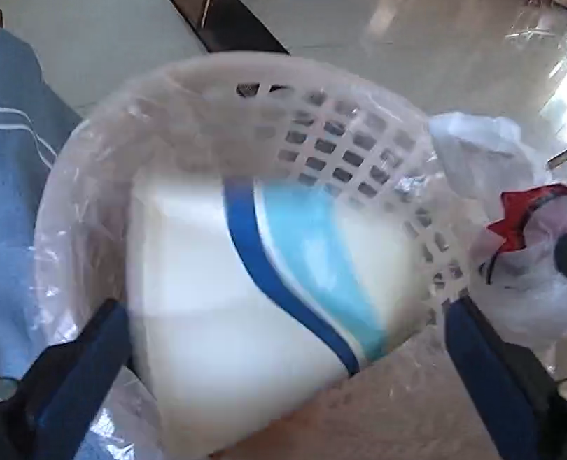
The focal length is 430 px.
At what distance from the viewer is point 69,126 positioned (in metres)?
0.279

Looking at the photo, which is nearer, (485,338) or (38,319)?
(485,338)

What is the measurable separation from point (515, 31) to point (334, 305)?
3000mm

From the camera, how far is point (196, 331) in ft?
0.401

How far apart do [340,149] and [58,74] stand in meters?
0.809

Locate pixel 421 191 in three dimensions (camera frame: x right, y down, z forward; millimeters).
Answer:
(101, -27, 303)

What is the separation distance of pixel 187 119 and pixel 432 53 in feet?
5.320

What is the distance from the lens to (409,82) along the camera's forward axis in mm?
1345

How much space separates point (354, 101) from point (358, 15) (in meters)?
1.457

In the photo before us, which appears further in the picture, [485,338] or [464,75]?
[464,75]

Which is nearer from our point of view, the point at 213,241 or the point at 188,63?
the point at 213,241

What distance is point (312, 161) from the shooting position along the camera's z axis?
1.075 ft

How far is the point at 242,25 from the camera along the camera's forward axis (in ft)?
3.761

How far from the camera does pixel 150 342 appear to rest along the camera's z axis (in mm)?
121

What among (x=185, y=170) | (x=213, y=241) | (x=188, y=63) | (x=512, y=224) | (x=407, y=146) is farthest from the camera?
(x=407, y=146)

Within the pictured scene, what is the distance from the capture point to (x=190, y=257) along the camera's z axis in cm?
12.6

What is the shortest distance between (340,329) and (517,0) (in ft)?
13.460

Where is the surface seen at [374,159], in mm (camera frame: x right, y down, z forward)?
(68, -53, 314)

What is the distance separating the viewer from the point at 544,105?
5.850 ft

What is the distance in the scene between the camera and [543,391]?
0.070 metres

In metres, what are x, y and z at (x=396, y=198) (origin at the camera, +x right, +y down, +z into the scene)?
(0.086, -0.023, 0.318)

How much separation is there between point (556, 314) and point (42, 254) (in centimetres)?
20.8

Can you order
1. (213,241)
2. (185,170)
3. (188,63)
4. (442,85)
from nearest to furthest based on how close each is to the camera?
(213,241)
(188,63)
(185,170)
(442,85)
